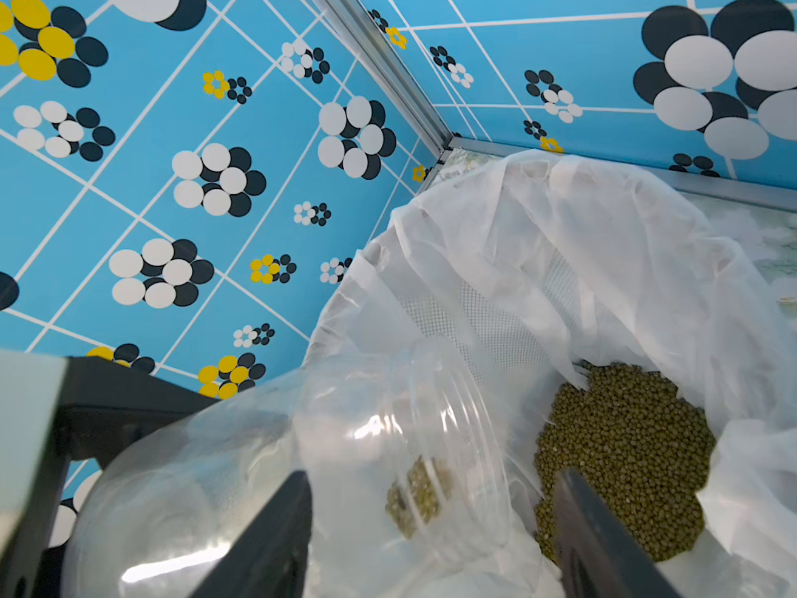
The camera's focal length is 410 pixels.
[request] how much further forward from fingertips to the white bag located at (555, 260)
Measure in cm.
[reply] 18.5 cm
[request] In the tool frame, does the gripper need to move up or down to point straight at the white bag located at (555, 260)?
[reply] down
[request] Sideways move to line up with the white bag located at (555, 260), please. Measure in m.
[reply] right by 0.088 m
